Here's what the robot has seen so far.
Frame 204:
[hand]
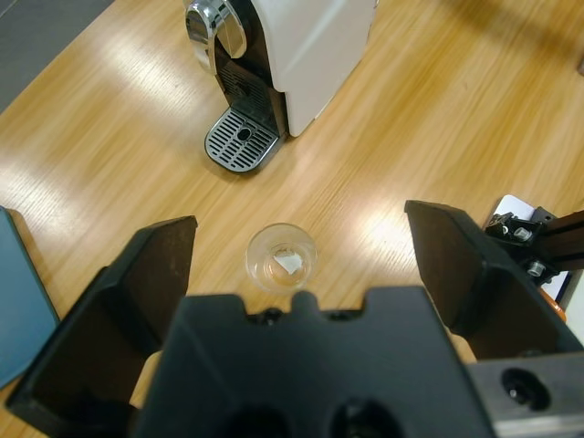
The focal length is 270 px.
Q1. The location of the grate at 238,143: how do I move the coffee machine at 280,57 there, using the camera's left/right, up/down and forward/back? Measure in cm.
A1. left 6.3 centimetres, then down 3.7 centimetres, then forward 11.7 centimetres

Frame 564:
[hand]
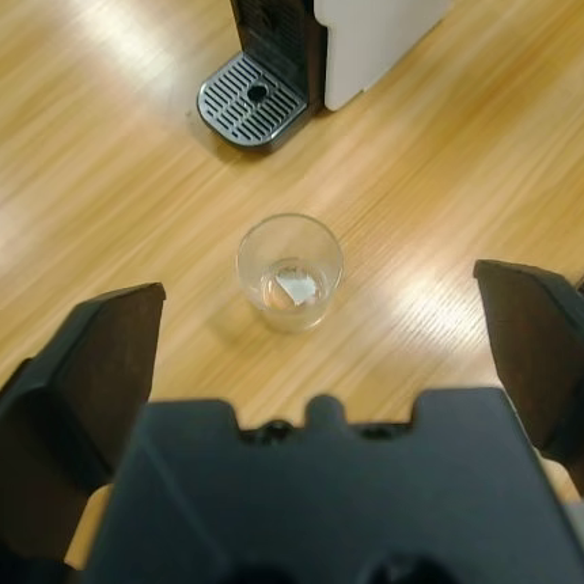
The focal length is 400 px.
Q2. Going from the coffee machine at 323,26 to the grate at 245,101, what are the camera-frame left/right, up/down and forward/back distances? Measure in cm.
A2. left 6.8 centimetres, then down 1.5 centimetres, then forward 7.2 centimetres

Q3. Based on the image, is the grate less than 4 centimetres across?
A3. no

